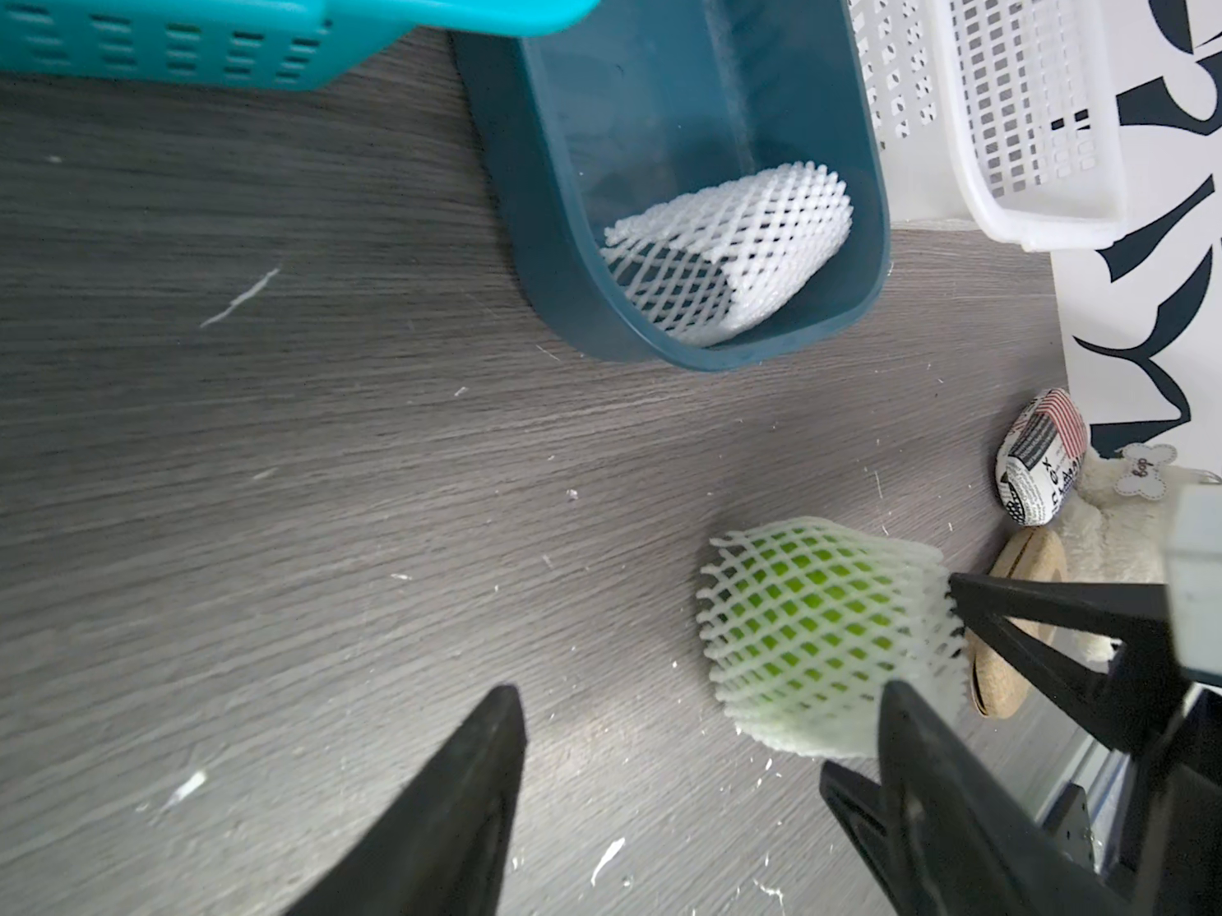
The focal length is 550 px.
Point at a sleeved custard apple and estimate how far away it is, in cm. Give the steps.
Pixel: (818, 621)
Edges: (710, 662), (955, 613)
Apparent size = √((955 - 710)² + (662 - 613)²) = 250 px
Physical size ≈ 10.1 cm
Distance = focal length × physical size / apparent size = 550 × 10.1 / 250 = 22.2 cm
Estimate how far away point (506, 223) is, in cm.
18.8
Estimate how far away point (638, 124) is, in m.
0.236
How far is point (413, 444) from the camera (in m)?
0.173
